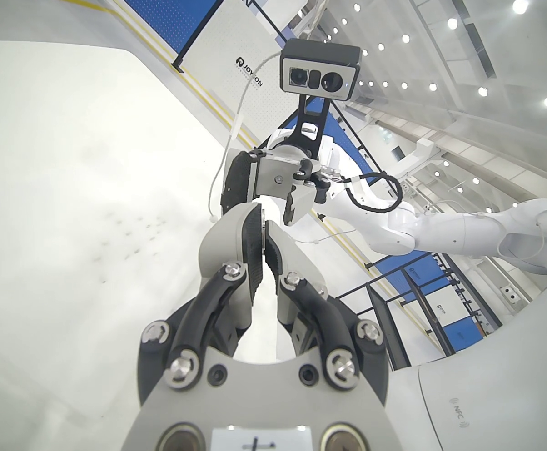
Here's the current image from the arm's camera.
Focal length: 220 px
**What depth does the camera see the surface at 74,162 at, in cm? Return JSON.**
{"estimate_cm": 24.7}

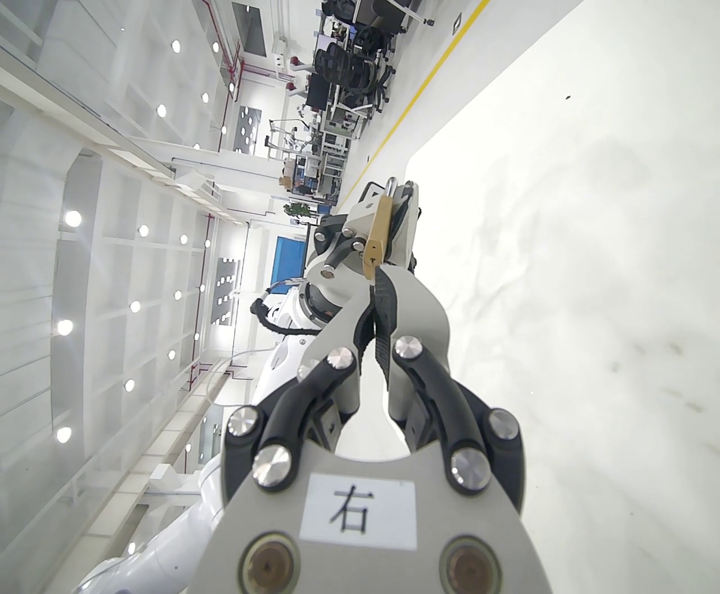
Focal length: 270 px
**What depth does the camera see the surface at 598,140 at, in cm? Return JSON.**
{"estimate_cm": 20.6}

